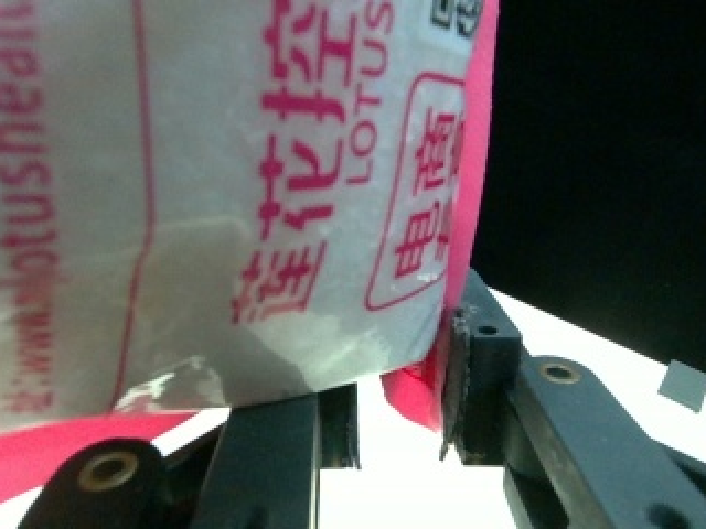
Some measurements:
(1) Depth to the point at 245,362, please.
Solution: 6.1 centimetres.
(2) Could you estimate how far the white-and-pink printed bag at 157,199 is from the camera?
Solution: 4.5 centimetres.
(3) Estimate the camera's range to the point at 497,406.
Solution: 7.5 centimetres.
